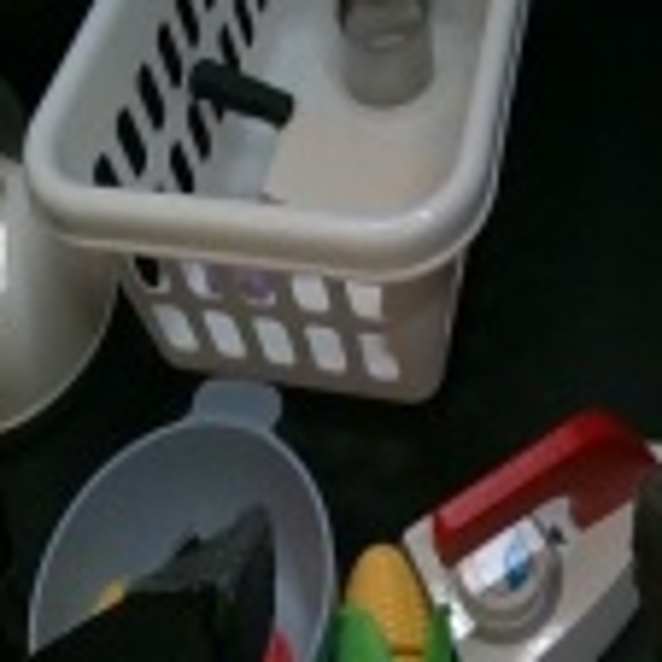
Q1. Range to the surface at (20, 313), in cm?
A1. 49.2

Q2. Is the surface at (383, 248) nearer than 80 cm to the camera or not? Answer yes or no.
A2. Yes

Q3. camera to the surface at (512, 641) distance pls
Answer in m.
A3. 0.365

